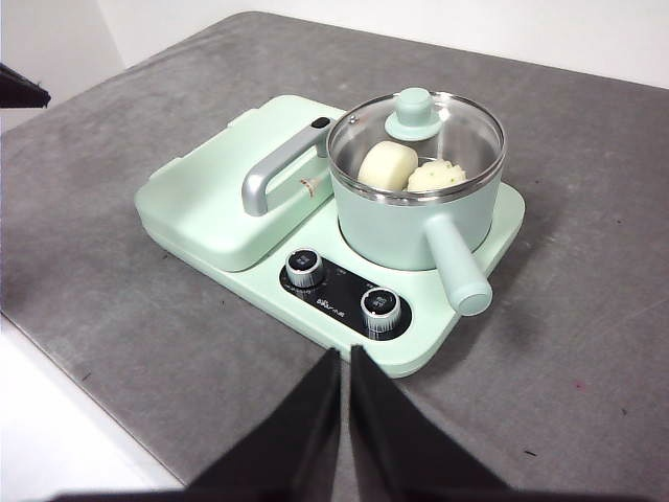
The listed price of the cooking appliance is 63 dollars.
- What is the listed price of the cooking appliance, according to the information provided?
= The listed price of the cooking appliance is 63 dollars.
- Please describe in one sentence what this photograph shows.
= The photograph shows a pale green electric cooking appliance with two control knobs, a flat pan and a glass-lidded pot containing pale food items, resting on a dark grey surface.
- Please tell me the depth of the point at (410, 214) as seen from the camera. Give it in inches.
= 15.0
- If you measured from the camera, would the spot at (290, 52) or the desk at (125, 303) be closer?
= desk at (125, 303)
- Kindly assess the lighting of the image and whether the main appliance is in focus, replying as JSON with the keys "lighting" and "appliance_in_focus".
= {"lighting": "bright", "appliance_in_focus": true}
